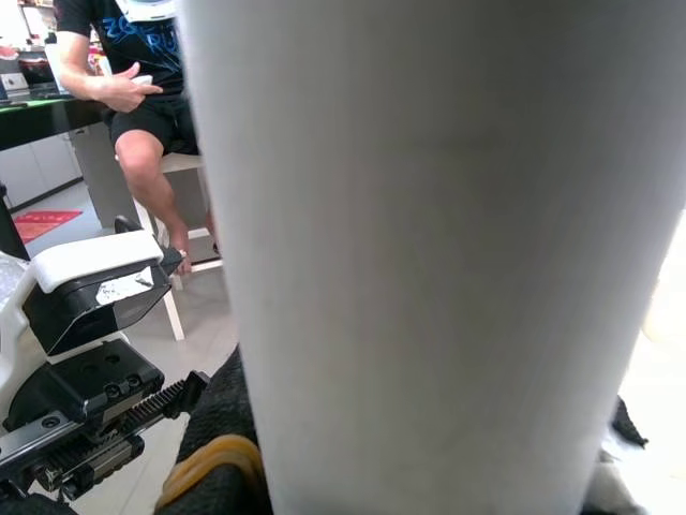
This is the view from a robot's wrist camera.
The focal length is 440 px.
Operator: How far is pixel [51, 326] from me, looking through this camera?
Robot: approx. 16.0 cm
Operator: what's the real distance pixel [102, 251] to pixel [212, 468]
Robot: approx. 12.5 cm
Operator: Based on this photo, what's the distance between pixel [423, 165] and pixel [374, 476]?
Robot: approx. 4.4 cm
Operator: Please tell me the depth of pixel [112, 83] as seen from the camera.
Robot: approx. 104.7 cm
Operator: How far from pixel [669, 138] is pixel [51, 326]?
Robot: approx. 18.7 cm
